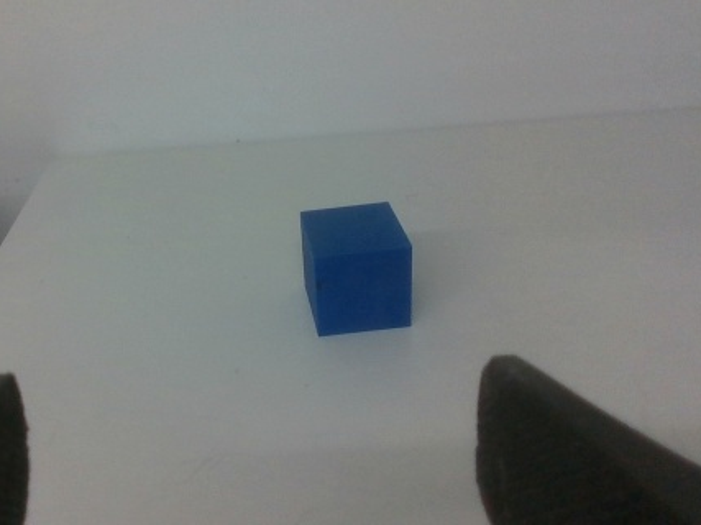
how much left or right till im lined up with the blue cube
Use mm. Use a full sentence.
Seen from the wrist camera, the blue cube is offset from the fingertips by 58mm right.
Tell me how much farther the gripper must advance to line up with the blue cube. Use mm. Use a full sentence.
Measured along the approach axis, the fingertips are short of the blue cube by 245mm.
